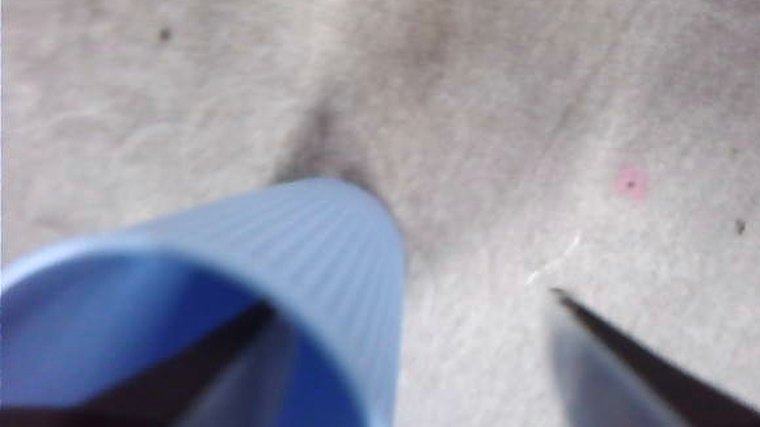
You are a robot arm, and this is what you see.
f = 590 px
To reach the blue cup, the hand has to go left.
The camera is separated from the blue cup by 0.14 m.
